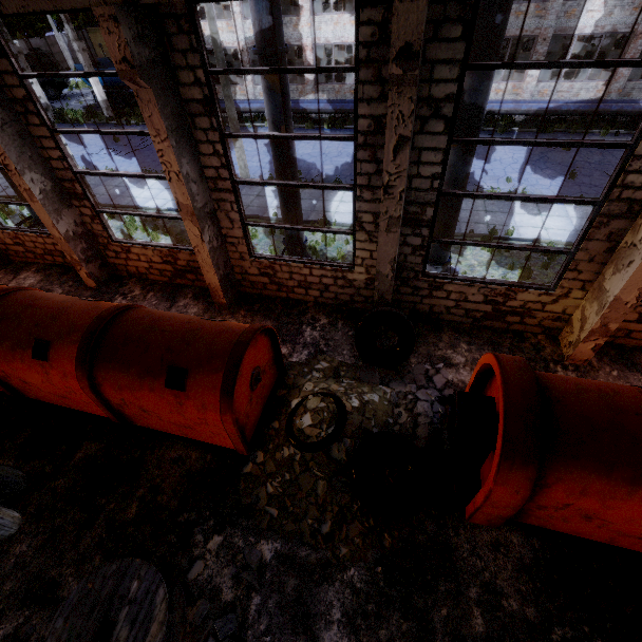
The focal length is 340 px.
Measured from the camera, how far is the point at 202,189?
7.68 meters

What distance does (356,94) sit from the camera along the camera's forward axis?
5.87 m

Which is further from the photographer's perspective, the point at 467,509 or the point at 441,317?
the point at 441,317

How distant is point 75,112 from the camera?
1088 inches

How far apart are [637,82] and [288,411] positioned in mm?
26419

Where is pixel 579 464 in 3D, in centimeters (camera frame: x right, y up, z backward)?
(343, -190, -451)

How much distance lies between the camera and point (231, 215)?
8.32m

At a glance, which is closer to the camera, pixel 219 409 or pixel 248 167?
pixel 219 409

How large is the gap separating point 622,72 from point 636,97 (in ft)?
6.03

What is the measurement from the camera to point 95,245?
10291 millimetres

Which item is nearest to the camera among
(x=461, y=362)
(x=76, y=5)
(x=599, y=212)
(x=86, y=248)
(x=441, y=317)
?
(x=76, y=5)

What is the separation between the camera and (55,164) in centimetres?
860

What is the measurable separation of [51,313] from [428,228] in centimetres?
796

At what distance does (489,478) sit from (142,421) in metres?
6.50

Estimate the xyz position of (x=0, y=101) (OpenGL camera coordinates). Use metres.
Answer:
(-7.14, 4.88, -7.49)

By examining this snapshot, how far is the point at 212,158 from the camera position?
738 cm

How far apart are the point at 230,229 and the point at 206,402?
15.4 feet

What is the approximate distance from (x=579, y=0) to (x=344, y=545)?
26.5 m

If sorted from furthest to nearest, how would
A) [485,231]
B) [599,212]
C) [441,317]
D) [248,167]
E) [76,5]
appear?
[248,167], [485,231], [441,317], [599,212], [76,5]

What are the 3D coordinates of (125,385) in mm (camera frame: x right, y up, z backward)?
(-3573, -1183, -6157)

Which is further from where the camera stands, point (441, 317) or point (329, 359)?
point (441, 317)

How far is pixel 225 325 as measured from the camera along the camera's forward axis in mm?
6397

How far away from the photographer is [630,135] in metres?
18.3
